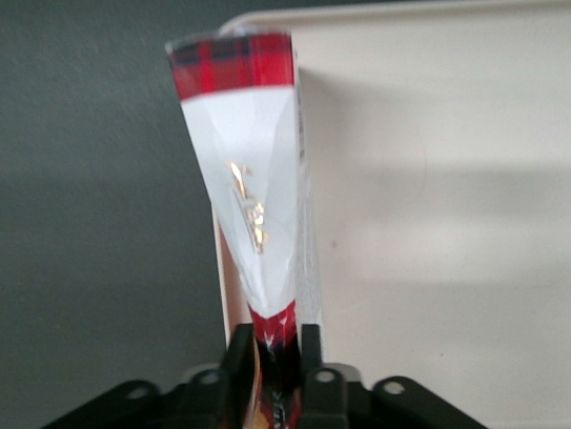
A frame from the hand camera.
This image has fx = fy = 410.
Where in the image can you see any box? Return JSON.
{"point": [246, 175]}

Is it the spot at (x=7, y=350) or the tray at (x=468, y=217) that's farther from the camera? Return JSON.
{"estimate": "spot at (x=7, y=350)"}

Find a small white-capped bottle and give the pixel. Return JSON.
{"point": null}

